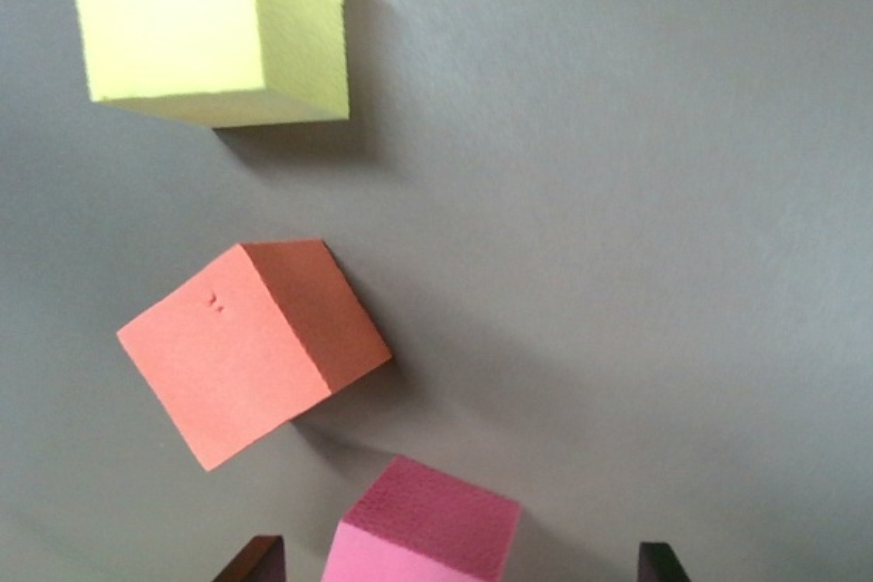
Query: Suppose the image is a map with north at the bottom. Is the pink block near x=421, y=548 north of the yellow block near x=201, y=45?
Result: Yes.
Query: To wedge a folded napkin into the gap between the yellow block near x=201, y=45 and the pink block near x=421, y=548, which side of the pink block near x=421, y=548 should it go against, from the camera's view: right or left?
Result: Left.
Query: After applying np.flipud to the image, which would appear higher, the pink block near x=421, y=548 or the yellow block near x=201, y=45?
Result: The pink block.
Query: If my eyes are on the yellow block near x=201, y=45 and I'm where the camera is, should I glance left or right to spot the pink block near x=421, y=548?
Result: Right.
